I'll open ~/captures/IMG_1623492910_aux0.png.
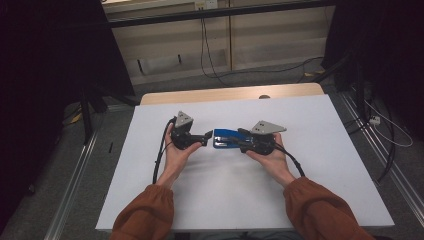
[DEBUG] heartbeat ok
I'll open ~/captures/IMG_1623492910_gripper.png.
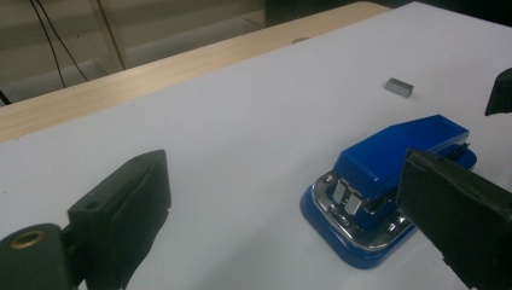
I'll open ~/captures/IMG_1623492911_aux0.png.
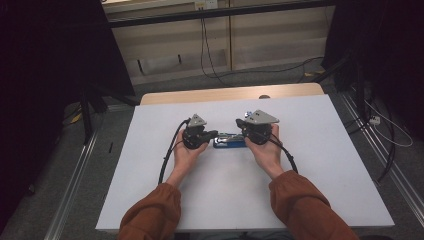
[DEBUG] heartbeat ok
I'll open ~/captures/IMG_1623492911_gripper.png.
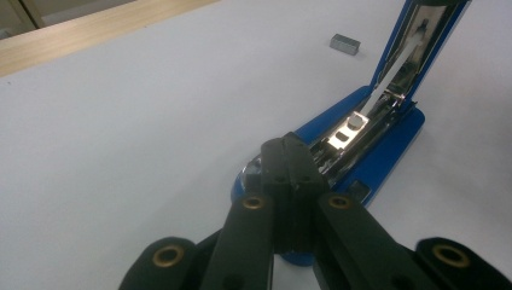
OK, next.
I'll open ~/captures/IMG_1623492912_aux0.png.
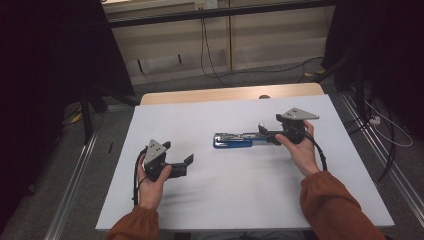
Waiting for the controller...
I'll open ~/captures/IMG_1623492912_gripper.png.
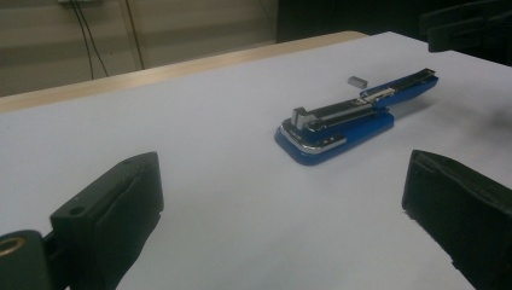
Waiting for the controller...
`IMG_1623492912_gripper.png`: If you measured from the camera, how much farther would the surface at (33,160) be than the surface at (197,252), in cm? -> By about 6.0 centimetres.
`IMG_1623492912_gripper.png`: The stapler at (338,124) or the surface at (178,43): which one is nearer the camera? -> It's the stapler at (338,124).
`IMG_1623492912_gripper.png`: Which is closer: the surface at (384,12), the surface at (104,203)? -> The surface at (104,203), it seems.
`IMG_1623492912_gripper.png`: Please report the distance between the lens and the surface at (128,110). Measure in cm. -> I'd estimate 29.8 centimetres.
